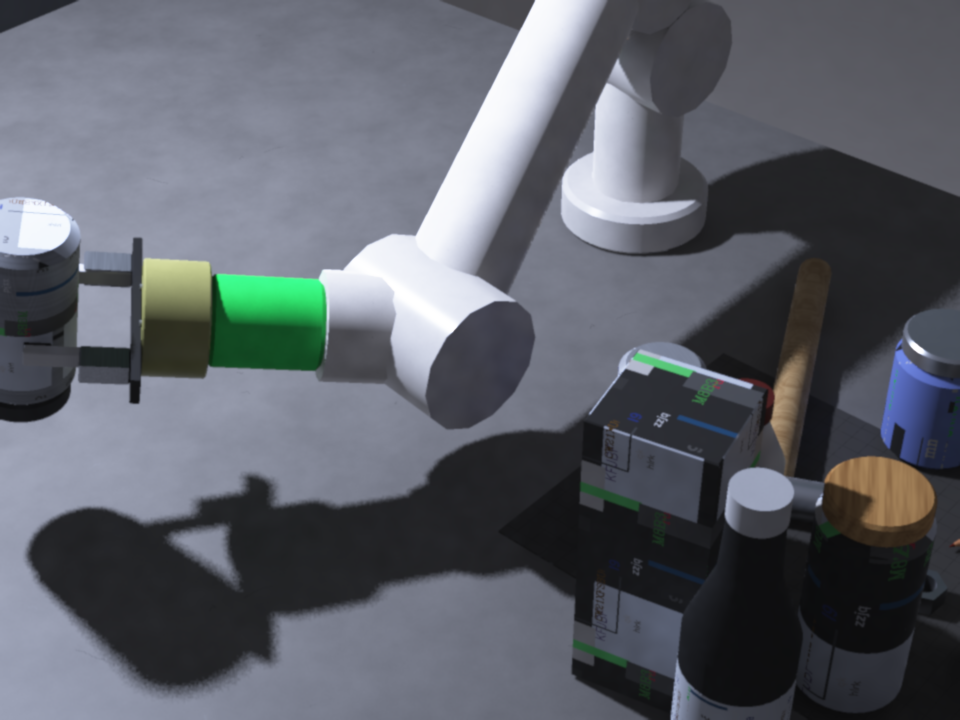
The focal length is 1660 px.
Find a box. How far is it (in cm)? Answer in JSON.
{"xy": [654, 515], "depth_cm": 87.5}
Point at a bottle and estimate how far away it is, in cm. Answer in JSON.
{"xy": [743, 614], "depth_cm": 79.1}
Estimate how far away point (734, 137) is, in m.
1.49
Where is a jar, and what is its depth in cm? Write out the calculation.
Position in the image: (864, 582)
Opposite edges: (804, 574), (921, 594)
Span in pixels = √((921 - 804)² + (594 - 574)²) = 119 px
Physical span ≈ 6.3 cm
Distance = focal length × physical span / span in pixels = 1660 × 6.3 / 119 = 87.9 cm
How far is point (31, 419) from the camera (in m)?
1.02
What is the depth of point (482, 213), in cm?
106.2
